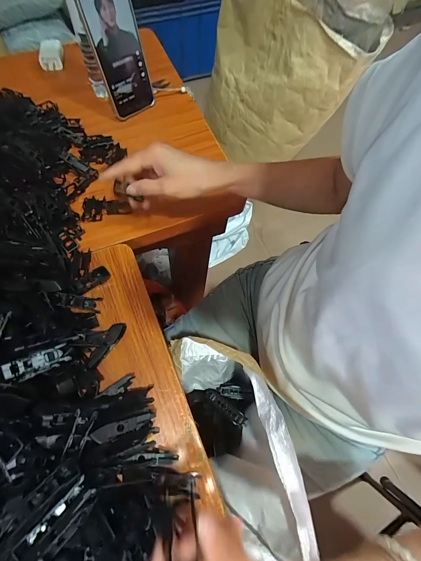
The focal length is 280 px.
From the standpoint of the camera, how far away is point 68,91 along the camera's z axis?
0.509 metres

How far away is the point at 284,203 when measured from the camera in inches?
15.31

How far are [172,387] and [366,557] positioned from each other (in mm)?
218

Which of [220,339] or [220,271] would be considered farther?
[220,271]

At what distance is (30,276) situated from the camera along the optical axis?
322 millimetres

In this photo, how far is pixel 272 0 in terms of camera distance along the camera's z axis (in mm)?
640

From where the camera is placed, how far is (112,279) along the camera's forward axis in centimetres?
37.2

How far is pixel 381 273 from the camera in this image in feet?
0.625

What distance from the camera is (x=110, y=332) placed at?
1.087ft

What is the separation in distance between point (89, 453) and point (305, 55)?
2.835 feet

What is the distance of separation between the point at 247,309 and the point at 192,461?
9.49 inches

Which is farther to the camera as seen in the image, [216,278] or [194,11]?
[194,11]

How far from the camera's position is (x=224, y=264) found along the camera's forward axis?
105.7 centimetres

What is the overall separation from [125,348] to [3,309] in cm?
13.7

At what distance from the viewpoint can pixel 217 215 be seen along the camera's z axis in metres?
0.443

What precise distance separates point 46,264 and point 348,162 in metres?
0.362

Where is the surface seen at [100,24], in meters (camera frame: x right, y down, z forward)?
(-0.159, -0.364, 0.395)

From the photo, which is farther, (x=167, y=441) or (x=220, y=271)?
(x=220, y=271)

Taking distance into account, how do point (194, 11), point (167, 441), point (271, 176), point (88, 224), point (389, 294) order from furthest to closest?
point (194, 11)
point (88, 224)
point (271, 176)
point (167, 441)
point (389, 294)

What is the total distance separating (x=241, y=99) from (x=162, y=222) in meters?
0.590

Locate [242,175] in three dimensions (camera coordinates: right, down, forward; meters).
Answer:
(0.037, -0.125, 0.336)

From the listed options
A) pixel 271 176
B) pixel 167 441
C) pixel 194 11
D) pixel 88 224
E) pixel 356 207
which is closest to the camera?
pixel 356 207

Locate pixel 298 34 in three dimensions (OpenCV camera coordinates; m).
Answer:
(0.194, -0.551, 0.648)
